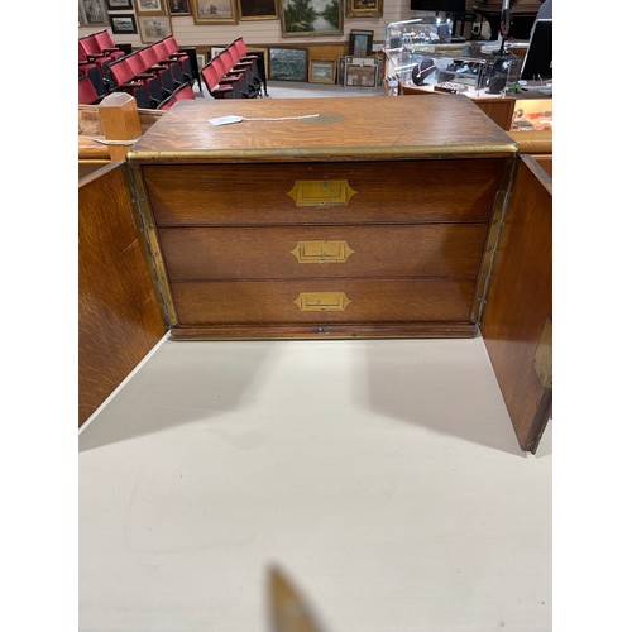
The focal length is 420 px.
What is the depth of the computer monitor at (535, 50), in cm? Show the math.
Endpoints: (538, 20), (537, 80)
Physical span ≈ 32.7 cm
Apparent span = √((538 - 537)² + (80 - 20)²) = 60 px
Depth = focal length × physical span / apparent span = 420 × 32.7 / 60 = 228.9 cm
